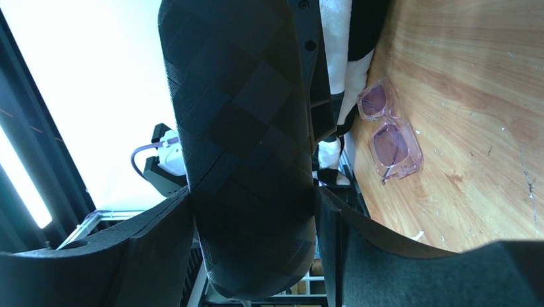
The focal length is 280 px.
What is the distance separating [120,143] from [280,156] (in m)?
0.993

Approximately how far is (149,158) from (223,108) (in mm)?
371

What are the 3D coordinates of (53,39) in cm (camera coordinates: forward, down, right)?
(80.2, -33.0, -63.3)

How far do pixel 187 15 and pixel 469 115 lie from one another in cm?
19.0

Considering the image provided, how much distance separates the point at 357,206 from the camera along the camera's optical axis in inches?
22.13

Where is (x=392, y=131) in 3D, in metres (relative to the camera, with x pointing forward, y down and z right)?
(0.307, -0.024, 0.130)

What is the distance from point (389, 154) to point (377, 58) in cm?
16.7

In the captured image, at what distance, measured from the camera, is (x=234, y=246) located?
0.126 meters

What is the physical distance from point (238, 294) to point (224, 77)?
0.327 ft

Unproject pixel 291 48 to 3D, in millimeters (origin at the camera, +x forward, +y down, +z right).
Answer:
(108, -40, 7)

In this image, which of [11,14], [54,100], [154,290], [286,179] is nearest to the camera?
[154,290]

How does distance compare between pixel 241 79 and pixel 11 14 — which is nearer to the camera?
pixel 241 79

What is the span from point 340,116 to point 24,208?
2.086 meters

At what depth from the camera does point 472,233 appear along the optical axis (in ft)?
0.642

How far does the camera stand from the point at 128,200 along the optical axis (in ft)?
3.543

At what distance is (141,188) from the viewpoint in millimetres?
1047

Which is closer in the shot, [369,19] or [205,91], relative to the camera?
[205,91]

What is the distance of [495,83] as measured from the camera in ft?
0.546

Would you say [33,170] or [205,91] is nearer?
[205,91]

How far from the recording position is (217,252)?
128 mm

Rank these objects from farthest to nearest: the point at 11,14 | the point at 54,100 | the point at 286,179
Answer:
the point at 54,100 → the point at 11,14 → the point at 286,179

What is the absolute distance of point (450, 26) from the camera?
8.28 inches

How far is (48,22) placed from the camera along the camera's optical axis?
78.1cm
